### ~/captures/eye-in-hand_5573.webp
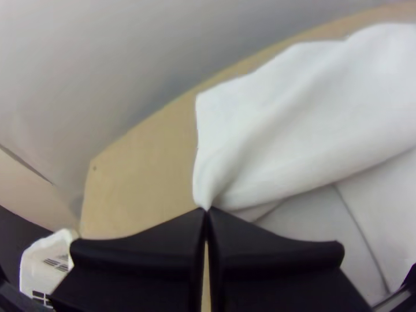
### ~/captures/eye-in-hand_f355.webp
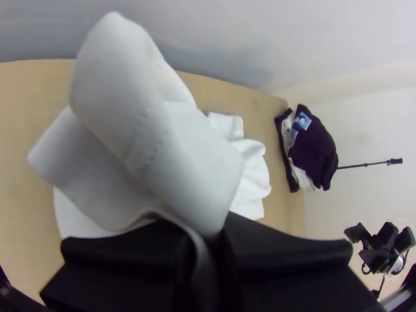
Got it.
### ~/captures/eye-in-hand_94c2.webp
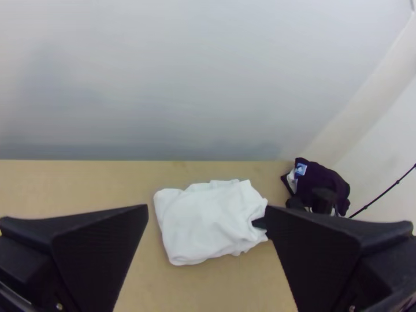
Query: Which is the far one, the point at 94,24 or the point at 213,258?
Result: point at 213,258
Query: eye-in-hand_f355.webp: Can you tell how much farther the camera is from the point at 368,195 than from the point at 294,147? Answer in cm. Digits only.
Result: 84.1
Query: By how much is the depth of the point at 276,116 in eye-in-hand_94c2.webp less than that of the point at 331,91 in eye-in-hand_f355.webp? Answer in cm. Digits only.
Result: 43.6
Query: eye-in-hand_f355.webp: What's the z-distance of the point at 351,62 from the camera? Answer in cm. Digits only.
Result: 65.7
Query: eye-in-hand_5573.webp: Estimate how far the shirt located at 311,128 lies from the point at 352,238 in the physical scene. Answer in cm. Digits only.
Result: 7.1
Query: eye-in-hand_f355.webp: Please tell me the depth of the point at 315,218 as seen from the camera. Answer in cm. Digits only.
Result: 177.8
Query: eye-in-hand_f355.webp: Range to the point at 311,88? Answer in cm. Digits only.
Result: 106.7
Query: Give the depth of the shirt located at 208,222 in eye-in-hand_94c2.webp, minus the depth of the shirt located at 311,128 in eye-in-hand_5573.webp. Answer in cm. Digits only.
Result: 30.0
